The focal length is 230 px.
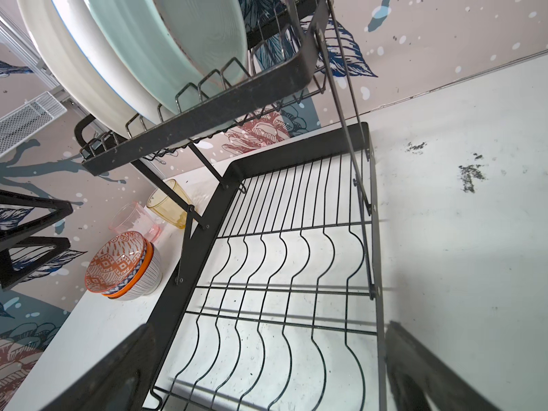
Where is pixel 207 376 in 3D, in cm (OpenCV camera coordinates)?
(-8.1, 19.4, 28.0)

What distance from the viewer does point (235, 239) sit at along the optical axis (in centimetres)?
40.3

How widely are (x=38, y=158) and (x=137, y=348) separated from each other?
0.790 m

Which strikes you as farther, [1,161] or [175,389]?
[1,161]

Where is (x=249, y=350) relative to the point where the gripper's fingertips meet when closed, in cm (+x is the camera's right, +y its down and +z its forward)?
(-2.6, 11.2, 18.0)

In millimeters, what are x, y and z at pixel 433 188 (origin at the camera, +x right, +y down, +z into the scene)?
(214, -21, 315)

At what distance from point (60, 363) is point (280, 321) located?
1.650 feet

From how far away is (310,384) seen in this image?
0.763 ft

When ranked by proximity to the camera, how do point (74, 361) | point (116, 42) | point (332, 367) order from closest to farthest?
point (116, 42) → point (332, 367) → point (74, 361)

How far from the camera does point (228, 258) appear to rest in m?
0.380

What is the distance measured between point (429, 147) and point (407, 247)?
176 millimetres

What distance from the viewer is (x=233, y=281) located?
347mm

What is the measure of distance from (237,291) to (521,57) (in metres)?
0.608

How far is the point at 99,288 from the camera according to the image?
40.3cm

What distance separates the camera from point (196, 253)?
0.383 meters

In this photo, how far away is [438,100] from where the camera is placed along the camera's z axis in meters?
0.417

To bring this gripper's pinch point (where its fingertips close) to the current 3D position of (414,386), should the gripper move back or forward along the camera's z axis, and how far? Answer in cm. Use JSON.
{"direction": "back", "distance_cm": 2.0}

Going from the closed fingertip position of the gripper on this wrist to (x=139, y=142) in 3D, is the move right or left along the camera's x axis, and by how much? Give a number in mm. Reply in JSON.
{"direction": "left", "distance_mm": 116}

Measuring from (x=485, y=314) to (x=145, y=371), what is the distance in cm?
27.3

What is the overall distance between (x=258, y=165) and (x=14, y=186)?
24.07 inches

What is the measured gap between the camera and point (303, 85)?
138 mm

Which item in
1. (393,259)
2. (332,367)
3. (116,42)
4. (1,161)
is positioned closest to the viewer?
(116,42)

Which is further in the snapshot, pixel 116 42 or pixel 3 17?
pixel 3 17

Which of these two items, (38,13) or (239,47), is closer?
(38,13)

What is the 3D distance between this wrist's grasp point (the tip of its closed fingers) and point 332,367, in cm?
18.6

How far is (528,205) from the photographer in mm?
250

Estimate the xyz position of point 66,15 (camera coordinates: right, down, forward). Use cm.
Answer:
(-13.1, -11.2, 14.0)
